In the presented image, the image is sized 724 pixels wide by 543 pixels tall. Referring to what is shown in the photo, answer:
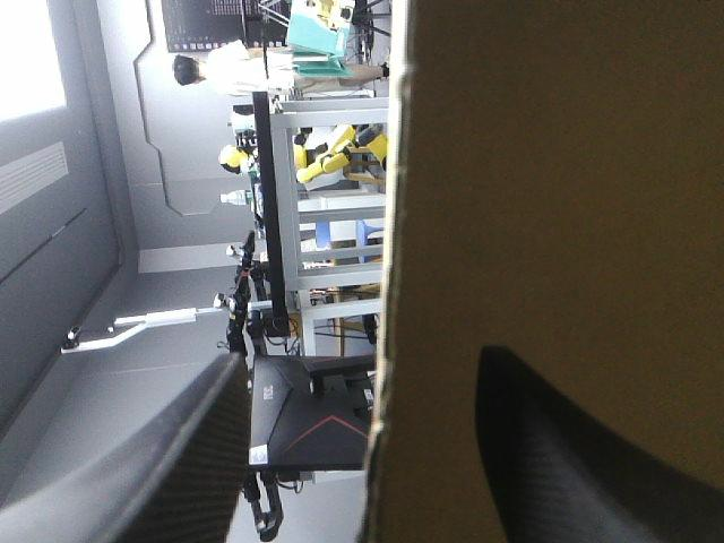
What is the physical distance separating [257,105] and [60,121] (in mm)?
3196

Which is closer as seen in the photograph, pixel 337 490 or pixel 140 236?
pixel 337 490

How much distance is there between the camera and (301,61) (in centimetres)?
336.4

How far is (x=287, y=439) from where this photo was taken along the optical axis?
1.429 metres

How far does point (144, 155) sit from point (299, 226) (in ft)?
11.283

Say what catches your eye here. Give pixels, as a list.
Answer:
- board [544, 203]

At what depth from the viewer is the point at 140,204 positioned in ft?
16.774

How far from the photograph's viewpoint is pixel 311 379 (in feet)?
5.481

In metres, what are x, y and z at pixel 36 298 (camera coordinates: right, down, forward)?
(-2.316, 0.393, 4.084)

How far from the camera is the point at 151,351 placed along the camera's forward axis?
483.4cm

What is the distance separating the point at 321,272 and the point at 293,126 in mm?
589

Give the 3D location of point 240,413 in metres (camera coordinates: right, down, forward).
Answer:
(-0.023, 0.033, 0.109)

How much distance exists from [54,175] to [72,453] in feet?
6.561

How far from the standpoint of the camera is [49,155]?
4138 millimetres

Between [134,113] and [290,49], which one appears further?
[134,113]

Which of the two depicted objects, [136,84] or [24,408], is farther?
[136,84]

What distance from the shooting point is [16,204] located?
148.96 inches

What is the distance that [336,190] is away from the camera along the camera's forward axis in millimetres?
4531
